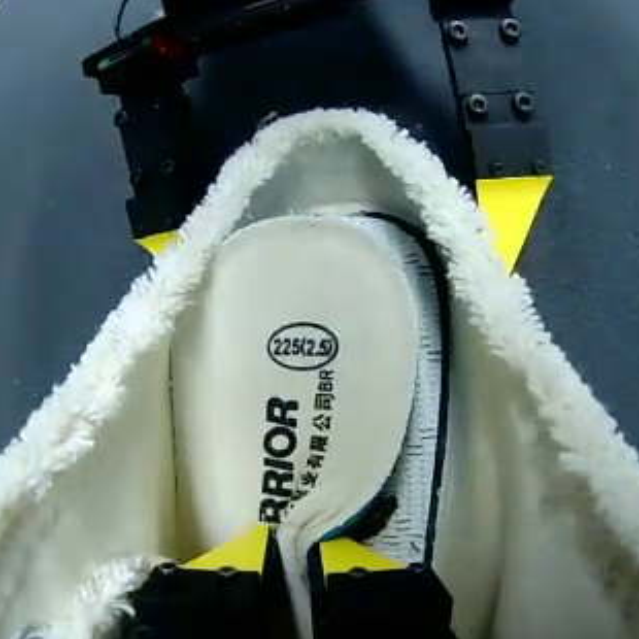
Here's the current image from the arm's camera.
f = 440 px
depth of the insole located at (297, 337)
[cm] Depth: 9.2 cm.
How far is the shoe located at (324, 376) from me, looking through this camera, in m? It's roughly 0.092 m from the lens.
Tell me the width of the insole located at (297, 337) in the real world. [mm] I'd estimate 52 mm.
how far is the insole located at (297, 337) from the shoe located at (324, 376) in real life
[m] approx 0.010 m
